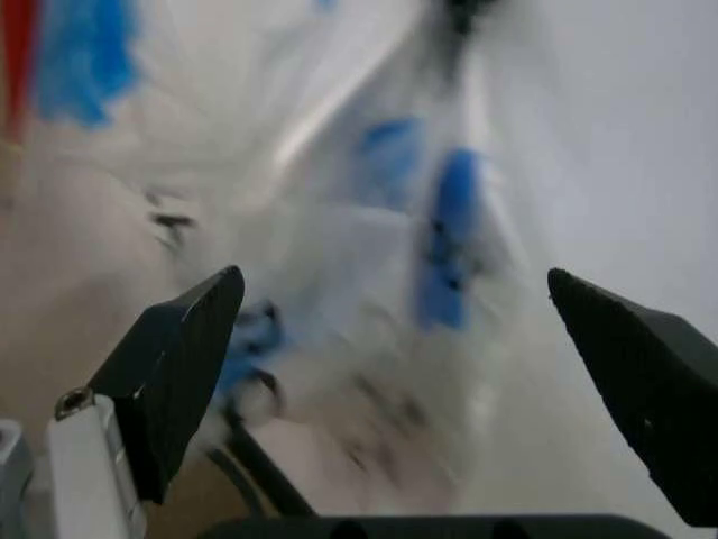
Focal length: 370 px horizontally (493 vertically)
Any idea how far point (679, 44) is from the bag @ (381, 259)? About 24.5 centimeters, straight-line.
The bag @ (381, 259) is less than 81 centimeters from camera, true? yes
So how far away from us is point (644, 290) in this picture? I'd estimate 28.1 centimeters.
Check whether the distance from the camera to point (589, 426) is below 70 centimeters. yes
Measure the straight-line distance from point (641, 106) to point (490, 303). 15.2 centimeters or so.
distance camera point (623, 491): Maybe 31.5 centimeters.
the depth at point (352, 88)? Roughly 32.3 centimeters from the viewpoint.
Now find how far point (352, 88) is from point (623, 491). The distance is about 35.6 centimeters.
